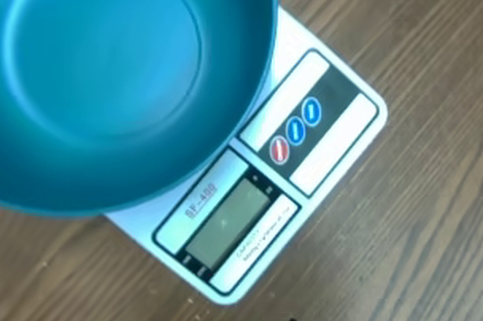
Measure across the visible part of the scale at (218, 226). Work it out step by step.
Actual size ≈ 15.4 cm
Edge pixels: (168, 266), (341, 59)
Size in the image = √((341 − 168)² + (266 − 59)²) = 270 px
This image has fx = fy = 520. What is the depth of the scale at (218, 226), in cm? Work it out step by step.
Depth = focal length × actual size ÷ size in the image = 520 × 15.4 ÷ 270 = 29.7 cm
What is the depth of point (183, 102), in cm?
27.6
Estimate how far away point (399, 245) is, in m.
0.317
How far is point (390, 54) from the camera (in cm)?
32.0
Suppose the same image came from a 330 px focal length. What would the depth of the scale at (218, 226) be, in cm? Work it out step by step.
Depth = focal length × actual size ÷ size in the image = 330 × 15.4 ÷ 270 = 18.8 cm
